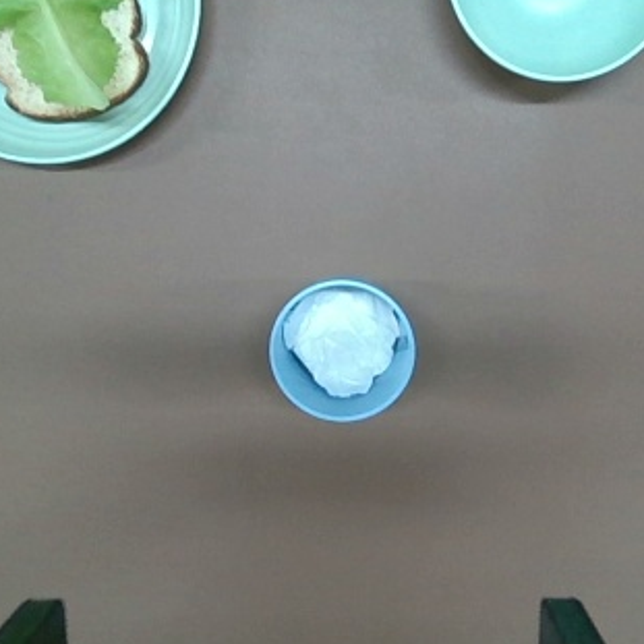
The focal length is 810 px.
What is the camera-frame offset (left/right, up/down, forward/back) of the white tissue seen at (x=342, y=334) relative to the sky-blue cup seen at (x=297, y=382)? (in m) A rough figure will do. right: 0.03 m, then up: 0.03 m, then back: 0.00 m
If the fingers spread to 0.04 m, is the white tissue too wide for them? yep
